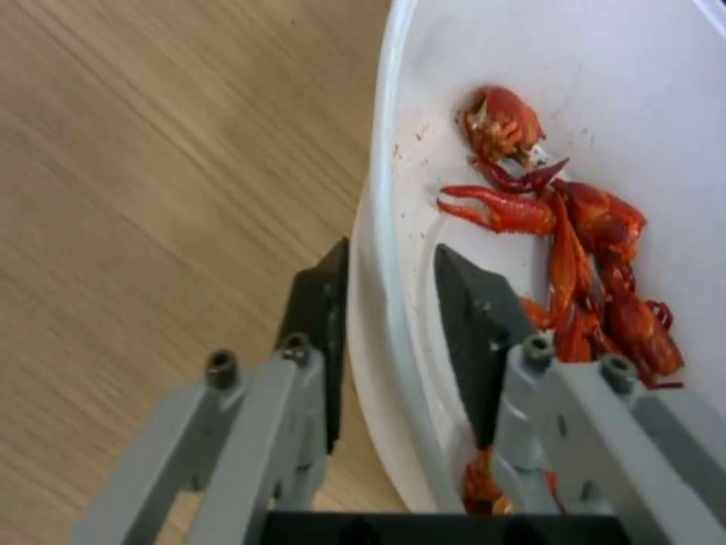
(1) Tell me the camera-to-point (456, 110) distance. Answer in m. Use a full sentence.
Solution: The estimated depth of point (456, 110) from the camera is 0.219 m.
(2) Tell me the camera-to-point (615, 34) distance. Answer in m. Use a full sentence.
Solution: The estimated depth of point (615, 34) from the camera is 0.190 m.
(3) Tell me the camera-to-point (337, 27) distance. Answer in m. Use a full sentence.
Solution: The estimated depth of point (337, 27) from the camera is 0.228 m.
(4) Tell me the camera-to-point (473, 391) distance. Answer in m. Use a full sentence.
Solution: The estimated depth of point (473, 391) from the camera is 0.103 m.
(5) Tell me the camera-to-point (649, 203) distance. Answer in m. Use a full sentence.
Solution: The estimated depth of point (649, 203) from the camera is 0.213 m.
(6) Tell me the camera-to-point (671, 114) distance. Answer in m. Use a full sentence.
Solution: The estimated depth of point (671, 114) from the camera is 0.196 m.
